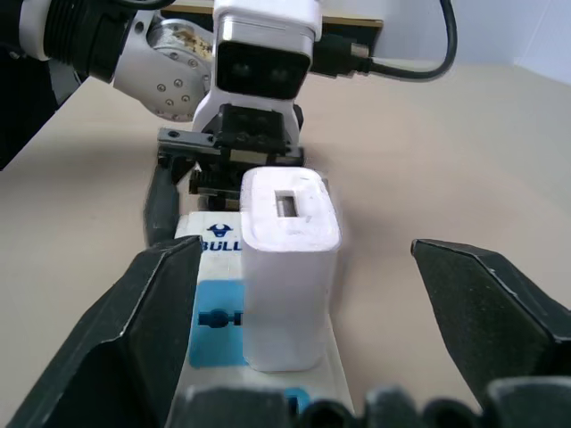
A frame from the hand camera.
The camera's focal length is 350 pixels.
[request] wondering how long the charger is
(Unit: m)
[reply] 0.066
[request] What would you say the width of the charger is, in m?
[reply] 0.025
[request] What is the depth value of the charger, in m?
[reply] 0.094
